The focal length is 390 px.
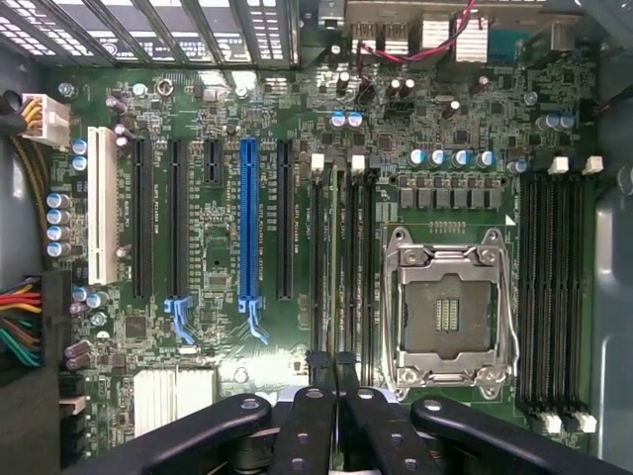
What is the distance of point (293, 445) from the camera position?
81mm

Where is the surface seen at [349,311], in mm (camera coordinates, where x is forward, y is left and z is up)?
(228, -20, -40)

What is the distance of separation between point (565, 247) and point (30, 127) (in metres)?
0.299

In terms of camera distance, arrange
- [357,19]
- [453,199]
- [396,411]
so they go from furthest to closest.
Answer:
[453,199] → [357,19] → [396,411]

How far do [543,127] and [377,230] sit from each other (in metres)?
0.117

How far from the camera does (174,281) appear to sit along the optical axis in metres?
0.220

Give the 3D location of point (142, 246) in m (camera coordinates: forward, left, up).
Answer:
(0.220, 0.098, -0.003)

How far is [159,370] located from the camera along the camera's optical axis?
0.226 metres

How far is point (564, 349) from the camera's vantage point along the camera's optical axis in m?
0.234

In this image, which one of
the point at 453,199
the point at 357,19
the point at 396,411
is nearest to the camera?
the point at 396,411

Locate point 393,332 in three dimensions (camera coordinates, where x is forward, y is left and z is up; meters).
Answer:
(0.230, -0.046, -0.054)

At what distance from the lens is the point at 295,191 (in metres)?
0.227

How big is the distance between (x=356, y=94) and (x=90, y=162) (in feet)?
0.503

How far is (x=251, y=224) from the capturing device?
0.222 metres

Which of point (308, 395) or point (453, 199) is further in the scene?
point (453, 199)

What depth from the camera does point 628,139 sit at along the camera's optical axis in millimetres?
211

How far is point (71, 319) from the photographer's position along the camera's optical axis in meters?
0.222

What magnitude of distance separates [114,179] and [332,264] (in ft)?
0.436

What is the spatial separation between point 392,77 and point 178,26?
0.119 metres

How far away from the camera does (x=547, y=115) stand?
22.3 cm

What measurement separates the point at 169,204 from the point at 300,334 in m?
0.107

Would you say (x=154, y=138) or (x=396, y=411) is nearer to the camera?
(x=396, y=411)
